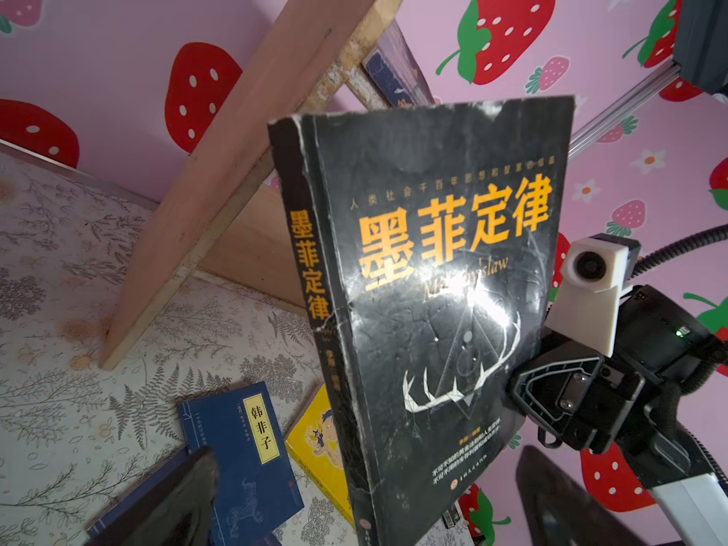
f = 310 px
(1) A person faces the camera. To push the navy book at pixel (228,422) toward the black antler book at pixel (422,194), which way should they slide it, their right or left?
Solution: left
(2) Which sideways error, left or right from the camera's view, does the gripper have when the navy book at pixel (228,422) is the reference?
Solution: right
